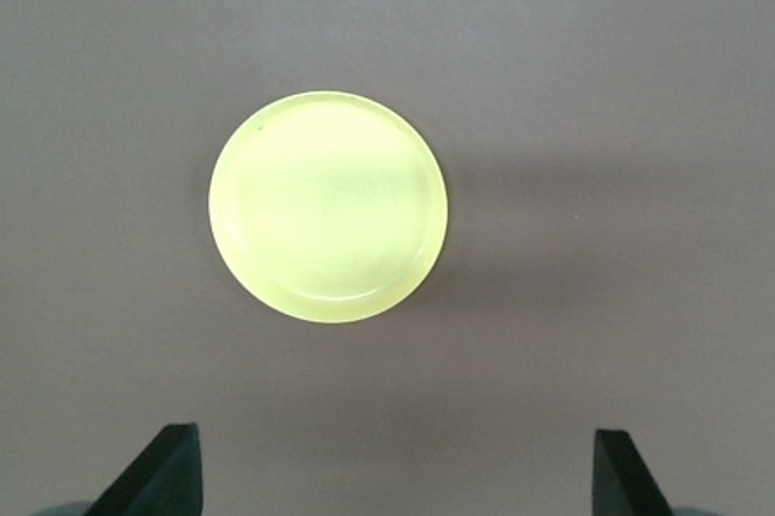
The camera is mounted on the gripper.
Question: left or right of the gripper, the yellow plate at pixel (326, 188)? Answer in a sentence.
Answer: To bring the tool in line with the yellow plate at pixel (326, 188), nudge it left.

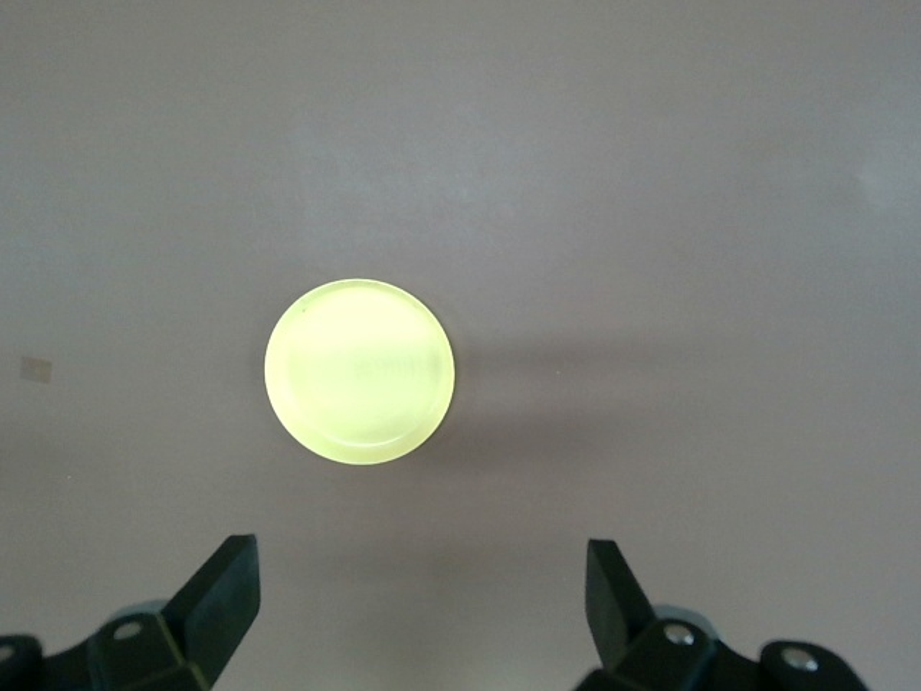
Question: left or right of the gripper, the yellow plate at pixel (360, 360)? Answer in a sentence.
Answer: To bring the tool in line with the yellow plate at pixel (360, 360), nudge it left.

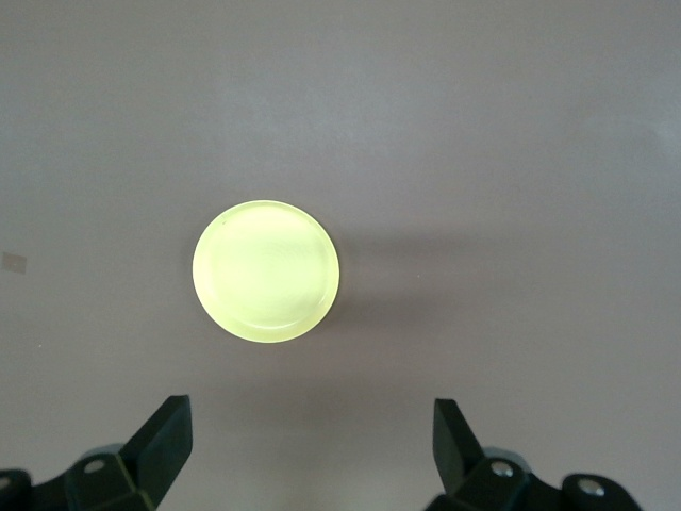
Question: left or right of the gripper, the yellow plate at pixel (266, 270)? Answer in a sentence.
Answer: To bring the tool in line with the yellow plate at pixel (266, 270), nudge it left.

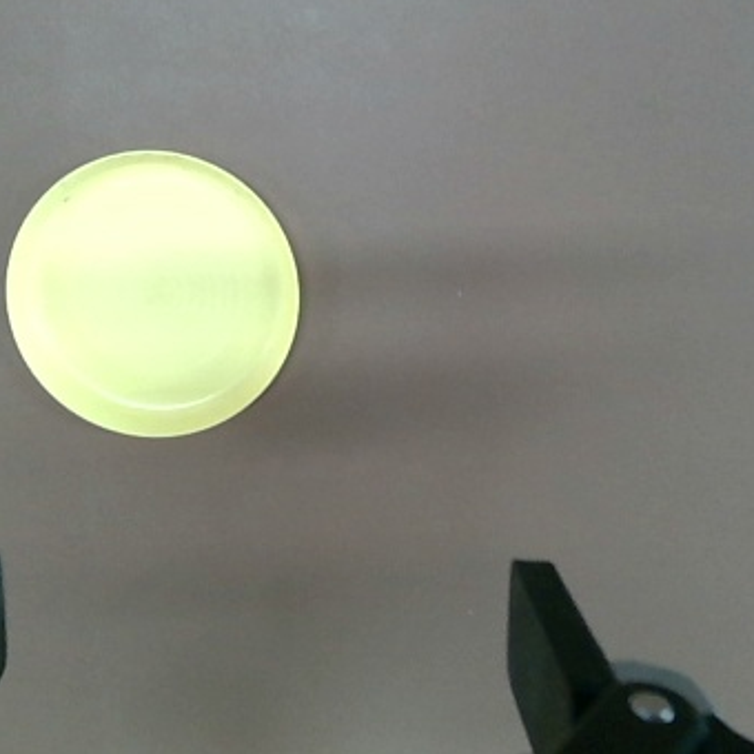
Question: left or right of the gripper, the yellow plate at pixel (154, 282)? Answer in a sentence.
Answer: To bring the tool in line with the yellow plate at pixel (154, 282), nudge it left.

